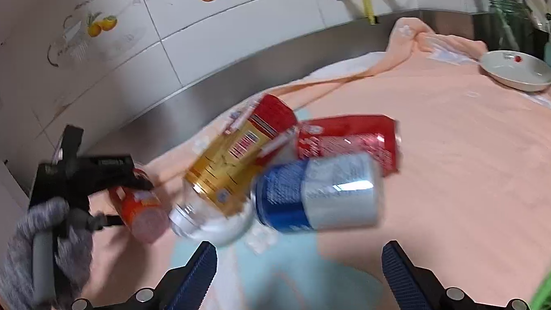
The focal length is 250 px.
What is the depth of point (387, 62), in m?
0.473
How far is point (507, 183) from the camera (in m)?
0.197
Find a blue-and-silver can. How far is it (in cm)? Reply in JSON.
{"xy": [330, 192], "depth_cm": 19.3}
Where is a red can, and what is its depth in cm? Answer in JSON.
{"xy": [355, 133], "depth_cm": 24.0}
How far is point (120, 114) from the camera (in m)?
0.396
